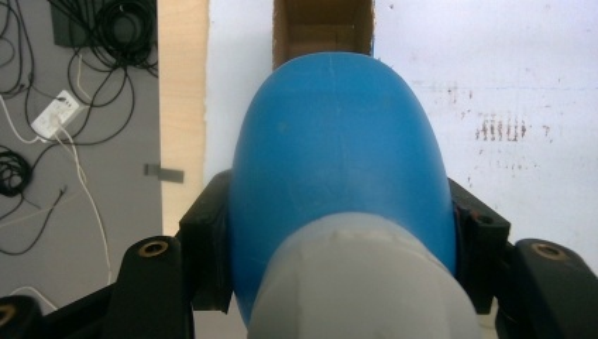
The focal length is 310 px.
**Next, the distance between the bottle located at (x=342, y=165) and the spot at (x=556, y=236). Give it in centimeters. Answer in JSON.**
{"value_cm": 55.2}

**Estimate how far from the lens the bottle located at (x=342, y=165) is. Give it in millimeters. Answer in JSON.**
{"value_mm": 74}

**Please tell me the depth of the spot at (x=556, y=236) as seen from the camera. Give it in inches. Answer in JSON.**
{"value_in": 18.2}

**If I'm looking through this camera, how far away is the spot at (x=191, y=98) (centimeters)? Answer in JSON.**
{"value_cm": 49.9}

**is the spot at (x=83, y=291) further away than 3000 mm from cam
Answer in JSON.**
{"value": false}

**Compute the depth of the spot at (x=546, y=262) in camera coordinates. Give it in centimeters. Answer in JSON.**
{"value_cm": 6.6}

